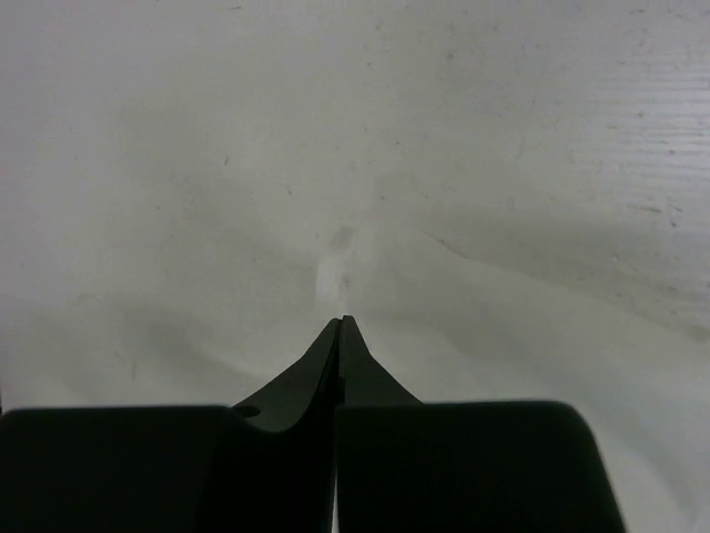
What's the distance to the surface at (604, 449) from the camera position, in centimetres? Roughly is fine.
~18 centimetres
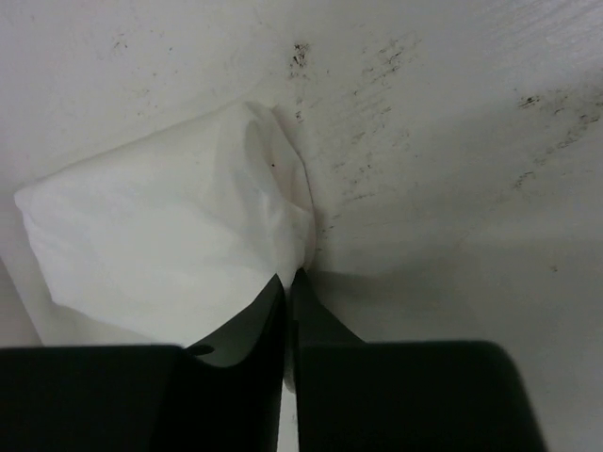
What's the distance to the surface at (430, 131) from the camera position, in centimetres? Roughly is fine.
~10 centimetres
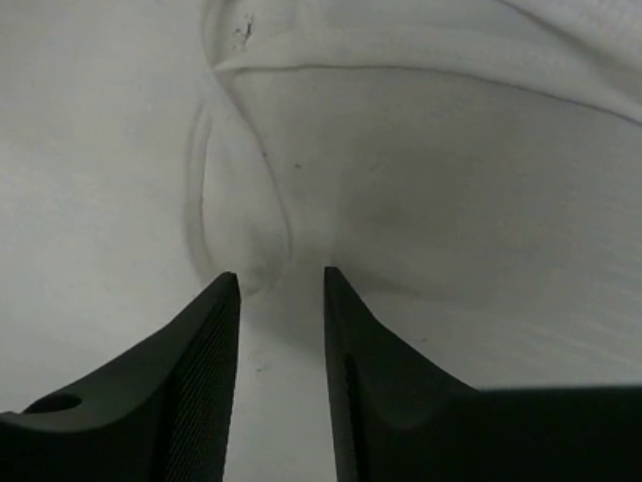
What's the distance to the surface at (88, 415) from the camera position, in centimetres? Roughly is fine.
~7 centimetres
